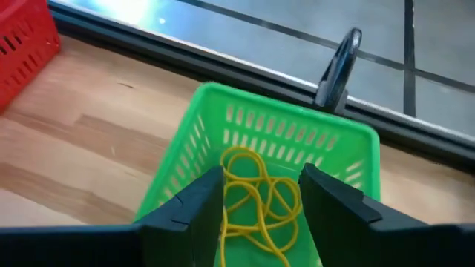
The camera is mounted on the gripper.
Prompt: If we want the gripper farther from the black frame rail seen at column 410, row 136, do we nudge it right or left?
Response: left

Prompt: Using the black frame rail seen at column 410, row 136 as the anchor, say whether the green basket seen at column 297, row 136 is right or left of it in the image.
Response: left

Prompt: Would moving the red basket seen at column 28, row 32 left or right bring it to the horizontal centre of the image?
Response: right

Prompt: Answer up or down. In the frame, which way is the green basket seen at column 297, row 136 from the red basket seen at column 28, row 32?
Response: down

